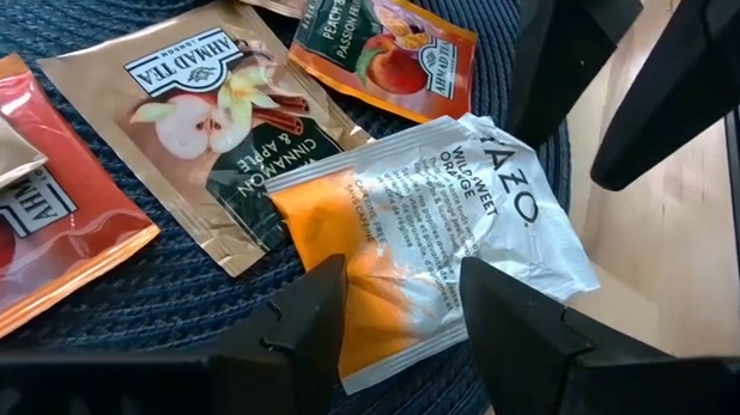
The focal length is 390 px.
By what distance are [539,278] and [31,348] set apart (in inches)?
4.86

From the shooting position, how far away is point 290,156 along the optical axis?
0.119 metres

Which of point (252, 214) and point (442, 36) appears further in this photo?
point (442, 36)

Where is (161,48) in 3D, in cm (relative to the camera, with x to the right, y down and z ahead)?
(-6.5, -4.9, 12.0)

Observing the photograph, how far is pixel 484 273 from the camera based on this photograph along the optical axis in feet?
0.303

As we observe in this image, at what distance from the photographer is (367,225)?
10.8cm

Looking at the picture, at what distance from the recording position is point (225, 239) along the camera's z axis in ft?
0.336

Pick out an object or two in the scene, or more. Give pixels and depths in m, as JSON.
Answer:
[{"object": "orange peach sachet", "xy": [384, 50], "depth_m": 0.152}, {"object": "brown-green apple cinnamon sachet", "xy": [217, 122], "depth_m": 0.115}]

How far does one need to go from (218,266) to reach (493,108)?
0.410 ft

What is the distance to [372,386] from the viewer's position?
103 mm

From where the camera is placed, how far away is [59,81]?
0.106m

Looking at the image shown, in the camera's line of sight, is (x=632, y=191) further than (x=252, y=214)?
Yes

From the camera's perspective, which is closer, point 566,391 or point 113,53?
point 566,391

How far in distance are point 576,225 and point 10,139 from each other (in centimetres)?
18.6

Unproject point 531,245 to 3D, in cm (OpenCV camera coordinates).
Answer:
(4.7, 1.1, 11.2)

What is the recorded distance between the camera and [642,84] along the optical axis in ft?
0.304

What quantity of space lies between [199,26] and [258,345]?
0.112m

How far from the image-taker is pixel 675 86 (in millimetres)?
86
